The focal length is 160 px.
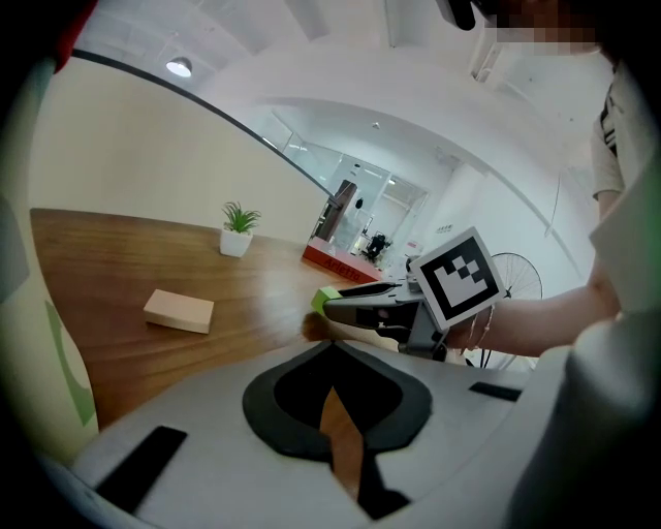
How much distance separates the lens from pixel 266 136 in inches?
104.91

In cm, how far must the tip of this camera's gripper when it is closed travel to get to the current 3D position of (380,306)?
5.5

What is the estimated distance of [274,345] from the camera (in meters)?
0.145

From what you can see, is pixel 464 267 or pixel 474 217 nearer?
pixel 464 267

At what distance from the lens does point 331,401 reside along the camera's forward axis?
11.6 cm

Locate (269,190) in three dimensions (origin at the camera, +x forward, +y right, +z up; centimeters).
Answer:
(55.5, -24.4, 28.5)

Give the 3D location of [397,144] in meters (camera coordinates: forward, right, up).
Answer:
(2.618, 1.355, 2.464)

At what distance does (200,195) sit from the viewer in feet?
1.057

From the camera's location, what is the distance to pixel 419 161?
2602 millimetres

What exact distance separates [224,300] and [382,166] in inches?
146.94

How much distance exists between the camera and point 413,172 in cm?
273.3

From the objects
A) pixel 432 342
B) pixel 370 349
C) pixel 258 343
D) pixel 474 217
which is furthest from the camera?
pixel 474 217

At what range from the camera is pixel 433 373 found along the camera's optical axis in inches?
2.09

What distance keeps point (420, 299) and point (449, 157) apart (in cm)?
358.2

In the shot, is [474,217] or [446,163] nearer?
[474,217]

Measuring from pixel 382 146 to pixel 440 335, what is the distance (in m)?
3.800

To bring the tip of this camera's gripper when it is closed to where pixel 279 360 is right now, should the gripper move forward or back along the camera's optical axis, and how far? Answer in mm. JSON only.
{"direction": "back", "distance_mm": 38}

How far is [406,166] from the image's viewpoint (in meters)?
2.755

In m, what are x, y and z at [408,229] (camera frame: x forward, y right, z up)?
(3.182, 1.691, 0.736)

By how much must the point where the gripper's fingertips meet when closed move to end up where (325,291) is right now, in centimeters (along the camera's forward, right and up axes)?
(10.3, -1.6, 1.4)

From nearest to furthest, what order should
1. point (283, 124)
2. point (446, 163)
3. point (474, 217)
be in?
point (474, 217) → point (446, 163) → point (283, 124)

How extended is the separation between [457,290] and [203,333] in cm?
22.1

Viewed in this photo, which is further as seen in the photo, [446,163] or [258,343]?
[446,163]

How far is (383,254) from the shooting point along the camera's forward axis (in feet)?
11.602

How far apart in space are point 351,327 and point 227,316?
0.180 m

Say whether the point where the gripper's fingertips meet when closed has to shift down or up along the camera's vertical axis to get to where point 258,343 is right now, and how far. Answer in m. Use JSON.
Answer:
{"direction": "down", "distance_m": 0.027}

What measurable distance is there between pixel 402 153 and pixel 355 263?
3445 millimetres
